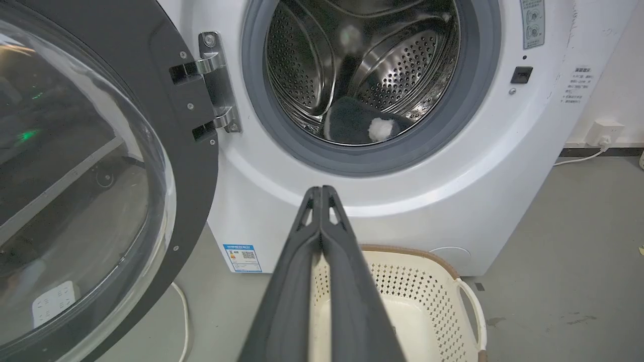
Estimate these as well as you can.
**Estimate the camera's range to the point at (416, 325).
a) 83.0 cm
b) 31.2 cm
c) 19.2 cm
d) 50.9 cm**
d

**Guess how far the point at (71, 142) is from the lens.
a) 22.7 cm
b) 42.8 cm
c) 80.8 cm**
a

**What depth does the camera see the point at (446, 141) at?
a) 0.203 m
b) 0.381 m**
b

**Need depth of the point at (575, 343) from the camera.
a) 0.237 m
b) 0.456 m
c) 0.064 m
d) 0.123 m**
b

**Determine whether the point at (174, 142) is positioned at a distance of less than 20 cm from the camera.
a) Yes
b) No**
b

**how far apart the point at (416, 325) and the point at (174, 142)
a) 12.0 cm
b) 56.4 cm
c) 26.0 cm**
b

